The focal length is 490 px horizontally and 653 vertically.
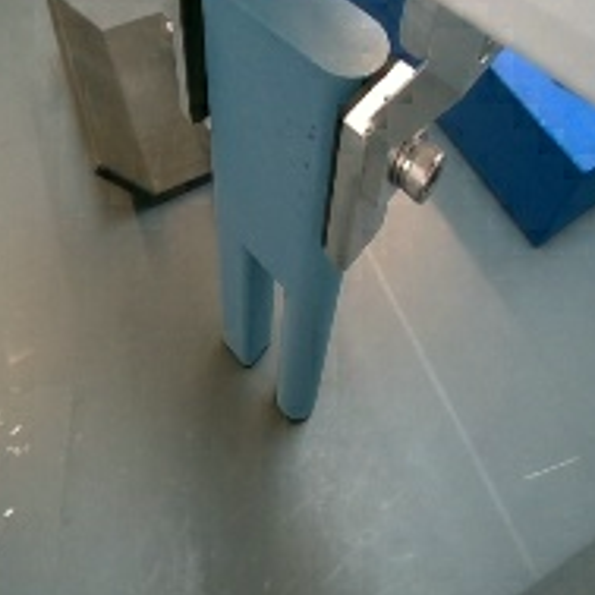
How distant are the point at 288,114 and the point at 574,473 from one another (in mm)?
201

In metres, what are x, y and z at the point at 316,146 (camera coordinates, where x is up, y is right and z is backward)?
(0.029, 0.005, -0.124)

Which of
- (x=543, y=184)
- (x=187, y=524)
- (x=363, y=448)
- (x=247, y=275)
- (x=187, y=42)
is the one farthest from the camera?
(x=543, y=184)

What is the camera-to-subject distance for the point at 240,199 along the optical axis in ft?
0.54

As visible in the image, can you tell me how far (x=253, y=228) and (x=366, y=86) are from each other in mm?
66

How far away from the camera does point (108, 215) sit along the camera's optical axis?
271 millimetres

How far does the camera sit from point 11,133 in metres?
0.29

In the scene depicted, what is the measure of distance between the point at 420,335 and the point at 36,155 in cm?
23.7

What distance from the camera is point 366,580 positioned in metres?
0.21

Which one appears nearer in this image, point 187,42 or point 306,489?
point 187,42

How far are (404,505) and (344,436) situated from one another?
1.34 inches

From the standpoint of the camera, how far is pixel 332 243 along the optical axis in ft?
0.46

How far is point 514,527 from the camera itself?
231mm

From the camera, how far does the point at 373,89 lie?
10.8cm

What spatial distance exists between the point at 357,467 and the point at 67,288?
163mm

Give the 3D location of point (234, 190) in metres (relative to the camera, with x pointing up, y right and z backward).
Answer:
(0.027, -0.021, -0.163)

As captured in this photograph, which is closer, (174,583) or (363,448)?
(174,583)

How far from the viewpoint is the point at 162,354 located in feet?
0.80

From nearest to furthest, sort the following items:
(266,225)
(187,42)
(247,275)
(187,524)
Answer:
(187,42) → (266,225) → (247,275) → (187,524)

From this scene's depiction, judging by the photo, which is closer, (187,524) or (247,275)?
(247,275)

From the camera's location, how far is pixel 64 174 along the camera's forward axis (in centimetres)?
27.9

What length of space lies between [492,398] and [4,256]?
262mm

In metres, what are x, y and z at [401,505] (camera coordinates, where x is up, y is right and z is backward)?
(-0.069, 0.046, -0.229)
